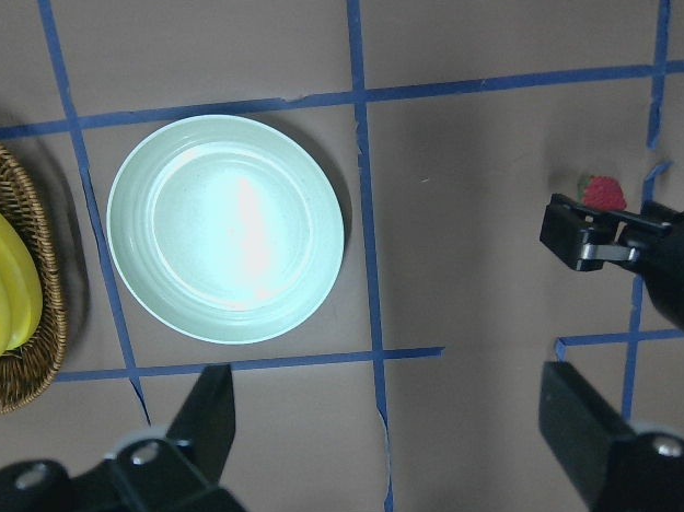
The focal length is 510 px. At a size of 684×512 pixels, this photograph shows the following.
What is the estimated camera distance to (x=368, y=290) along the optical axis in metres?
0.465

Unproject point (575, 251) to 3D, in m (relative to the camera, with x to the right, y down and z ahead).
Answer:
(0.146, -0.003, 0.319)

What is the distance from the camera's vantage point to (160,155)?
41.9 cm

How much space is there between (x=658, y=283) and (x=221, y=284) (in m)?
0.336

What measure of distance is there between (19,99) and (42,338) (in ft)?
0.685

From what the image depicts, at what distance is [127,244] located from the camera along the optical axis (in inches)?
17.31

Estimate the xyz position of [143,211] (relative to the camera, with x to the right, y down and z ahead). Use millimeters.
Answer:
(-168, -38, 437)

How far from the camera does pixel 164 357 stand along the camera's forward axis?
1.618 ft

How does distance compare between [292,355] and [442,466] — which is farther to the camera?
[442,466]

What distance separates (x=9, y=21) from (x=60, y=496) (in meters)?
0.435

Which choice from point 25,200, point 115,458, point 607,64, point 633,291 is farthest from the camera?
point 633,291

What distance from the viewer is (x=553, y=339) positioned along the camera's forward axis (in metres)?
0.478

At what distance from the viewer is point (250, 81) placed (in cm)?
40.9

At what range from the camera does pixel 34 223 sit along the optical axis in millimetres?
424

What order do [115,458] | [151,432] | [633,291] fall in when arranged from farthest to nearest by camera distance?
[151,432]
[633,291]
[115,458]

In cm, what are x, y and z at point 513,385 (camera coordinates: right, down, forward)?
(16.7, 12.6, 49.5)

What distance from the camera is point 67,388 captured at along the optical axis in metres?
0.507

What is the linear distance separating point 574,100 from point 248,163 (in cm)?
26.8

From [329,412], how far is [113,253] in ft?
0.826

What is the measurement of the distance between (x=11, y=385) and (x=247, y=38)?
382 millimetres

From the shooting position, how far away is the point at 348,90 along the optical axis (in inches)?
16.13

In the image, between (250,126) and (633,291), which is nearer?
(250,126)

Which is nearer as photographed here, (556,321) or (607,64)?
(607,64)
